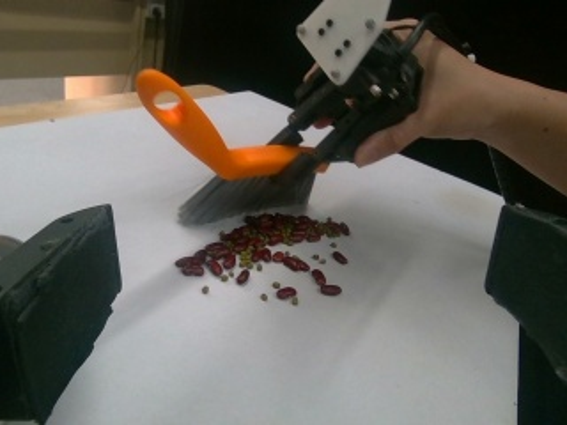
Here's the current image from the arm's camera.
1. Can you tell how much farther the camera is from pixel (48, 170) than from pixel (465, 349) (m)? Round it. Answer in JSON.
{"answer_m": 0.05}
2. how far is it pixel (365, 75) to pixel (84, 62)
Answer in m. Round it. Answer in JSON.
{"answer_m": 1.71}
3. What's the 3D distance pixel (465, 349) to pixel (48, 170) (m)? Round it. Answer in JSON.
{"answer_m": 0.37}
4. Looking at this photo, what's the depth of pixel (365, 75) (m)? Round it. Answer in JSON.
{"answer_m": 0.24}
5. What's the camera's distance to pixel (497, 126) (m)? Round it. Answer in JSON.
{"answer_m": 0.32}
